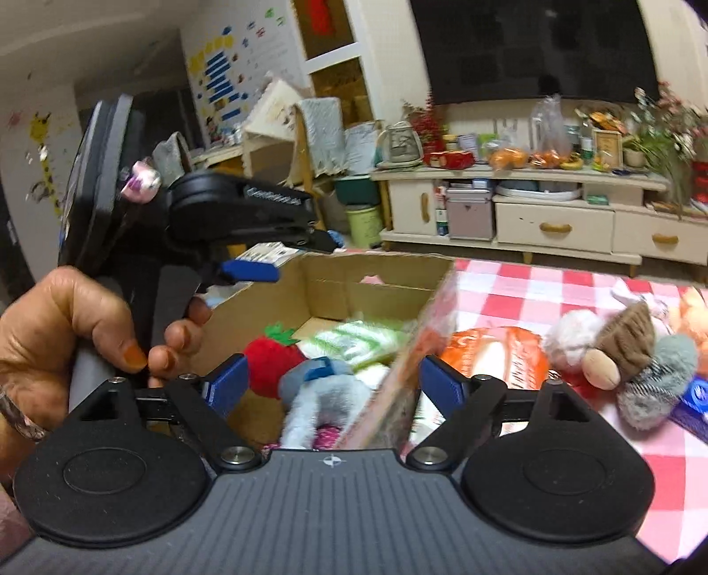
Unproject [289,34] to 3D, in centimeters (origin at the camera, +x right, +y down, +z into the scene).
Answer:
(-28.9, -158.6, 169.2)

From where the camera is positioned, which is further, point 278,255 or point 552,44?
point 552,44

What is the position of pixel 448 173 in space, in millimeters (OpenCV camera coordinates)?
(464, -433, 1248)

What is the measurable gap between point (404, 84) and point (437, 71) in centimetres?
22.2

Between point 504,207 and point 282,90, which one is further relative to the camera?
point 282,90

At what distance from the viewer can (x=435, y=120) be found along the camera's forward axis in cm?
138.6

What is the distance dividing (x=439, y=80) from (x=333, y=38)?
71.1cm

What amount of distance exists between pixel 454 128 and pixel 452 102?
135 millimetres

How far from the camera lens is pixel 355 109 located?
175.5 cm

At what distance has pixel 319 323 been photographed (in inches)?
17.14

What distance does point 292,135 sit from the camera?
4.905 feet

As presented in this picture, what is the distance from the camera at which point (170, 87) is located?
3055mm

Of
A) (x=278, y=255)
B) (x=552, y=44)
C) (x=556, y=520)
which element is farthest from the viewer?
(x=552, y=44)

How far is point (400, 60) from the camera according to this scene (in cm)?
138.4

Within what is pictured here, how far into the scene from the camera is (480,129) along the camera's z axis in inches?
51.75

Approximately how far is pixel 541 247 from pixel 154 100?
404.9 centimetres

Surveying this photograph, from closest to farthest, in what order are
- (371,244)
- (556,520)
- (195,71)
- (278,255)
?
1. (556,520)
2. (278,255)
3. (371,244)
4. (195,71)

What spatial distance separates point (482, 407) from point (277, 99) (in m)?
1.657

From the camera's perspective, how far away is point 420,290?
33.3 cm

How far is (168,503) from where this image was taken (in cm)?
4.0

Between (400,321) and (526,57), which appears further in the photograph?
(526,57)

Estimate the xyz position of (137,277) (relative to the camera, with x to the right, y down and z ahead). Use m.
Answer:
(-0.091, -0.001, 0.135)

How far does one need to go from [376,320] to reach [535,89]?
1.330m
